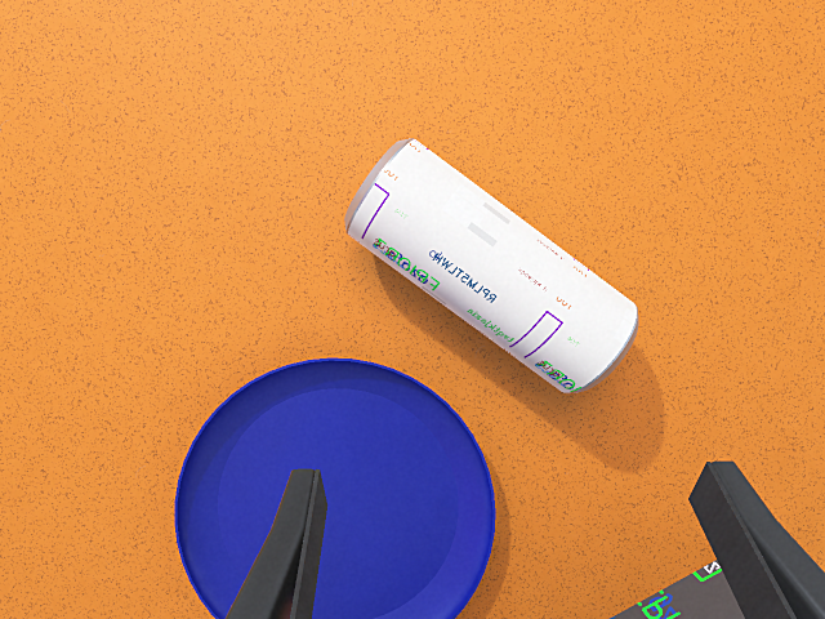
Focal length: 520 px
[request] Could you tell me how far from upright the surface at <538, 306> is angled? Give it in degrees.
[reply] approximately 82 deg
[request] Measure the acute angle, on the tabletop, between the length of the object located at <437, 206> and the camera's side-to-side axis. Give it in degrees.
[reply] approximately 36 deg
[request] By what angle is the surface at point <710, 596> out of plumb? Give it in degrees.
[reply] approximately 0 deg
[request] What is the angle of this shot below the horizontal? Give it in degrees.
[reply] approximately 87 deg
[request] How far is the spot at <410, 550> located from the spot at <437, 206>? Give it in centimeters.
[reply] approximately 17.9 centimeters
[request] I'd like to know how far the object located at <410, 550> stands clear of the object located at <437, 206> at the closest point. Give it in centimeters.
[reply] approximately 3.8 centimeters
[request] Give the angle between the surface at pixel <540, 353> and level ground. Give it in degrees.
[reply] approximately 46 deg
